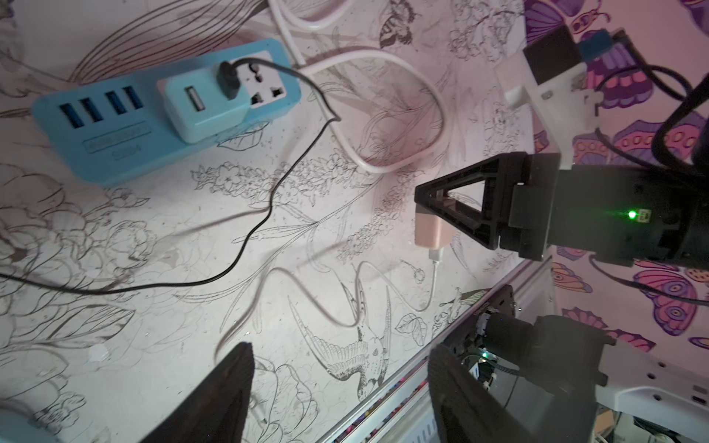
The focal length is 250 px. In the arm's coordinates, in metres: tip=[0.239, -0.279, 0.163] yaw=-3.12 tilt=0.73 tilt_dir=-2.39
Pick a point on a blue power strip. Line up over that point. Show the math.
Blue power strip: pixel (107, 125)
Going straight down, the gripper lands at: (248, 276)
Offset right in the image ≈ -0.087 m
Offset up in the image ≈ 0.102 m
Image right, in the arm's axes = (cos(yaw), sin(yaw)) = (cos(-3.12), sin(-3.12)) = (-1.000, -0.022)
Image up, in the arm's axes = (-sin(yaw), cos(yaw)) = (0.022, -1.000)
Move = offset right · image right + offset up · image up = -0.087 · (-1.000, -0.022) + 0.102 · (0.022, -1.000) = (0.089, -0.100) m
New position = tip + move = (0.239, -0.279) + (0.089, -0.100) = (0.328, -0.379) m
Distance to move = √(0.089² + (-0.100)²) = 0.134 m
Lined up to begin with (within 0.02 m)? 0.134 ≥ 0.02, so no
